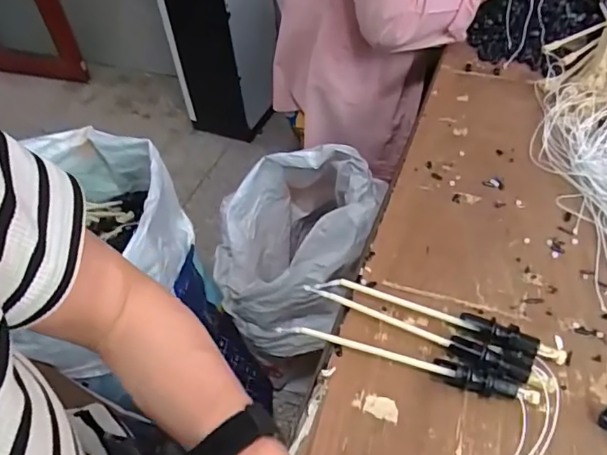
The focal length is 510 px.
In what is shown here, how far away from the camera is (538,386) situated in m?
0.421

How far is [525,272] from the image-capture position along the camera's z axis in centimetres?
50.7

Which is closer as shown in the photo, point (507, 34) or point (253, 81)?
point (507, 34)

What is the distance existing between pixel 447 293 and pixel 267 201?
1.564 ft

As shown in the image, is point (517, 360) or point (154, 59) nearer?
point (517, 360)

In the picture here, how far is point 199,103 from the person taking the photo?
1.605 m

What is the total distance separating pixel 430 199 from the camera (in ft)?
1.910

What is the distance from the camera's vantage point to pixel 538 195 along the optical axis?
1.885ft

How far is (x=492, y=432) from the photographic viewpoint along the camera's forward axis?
410 mm

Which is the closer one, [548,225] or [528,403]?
[528,403]

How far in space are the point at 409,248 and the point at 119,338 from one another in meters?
0.304

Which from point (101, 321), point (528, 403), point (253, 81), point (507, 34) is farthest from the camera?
point (253, 81)

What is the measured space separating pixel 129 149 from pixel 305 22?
0.385 meters

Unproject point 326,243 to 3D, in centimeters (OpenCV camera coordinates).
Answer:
(3.5, 2.5, 77.1)

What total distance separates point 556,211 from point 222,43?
1.066 m

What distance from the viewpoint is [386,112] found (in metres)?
0.874

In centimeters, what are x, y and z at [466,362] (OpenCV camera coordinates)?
(13.8, 11.4, 43.6)

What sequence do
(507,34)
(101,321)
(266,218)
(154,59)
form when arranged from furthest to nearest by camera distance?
(154,59) > (266,218) > (507,34) > (101,321)

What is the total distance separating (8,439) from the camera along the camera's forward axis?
21.6cm

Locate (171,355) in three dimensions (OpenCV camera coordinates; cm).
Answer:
(-8.4, 8.1, 32.5)

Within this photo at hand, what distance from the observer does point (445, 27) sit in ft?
2.358

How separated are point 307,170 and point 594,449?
0.563 meters

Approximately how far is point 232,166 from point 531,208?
115.4 cm
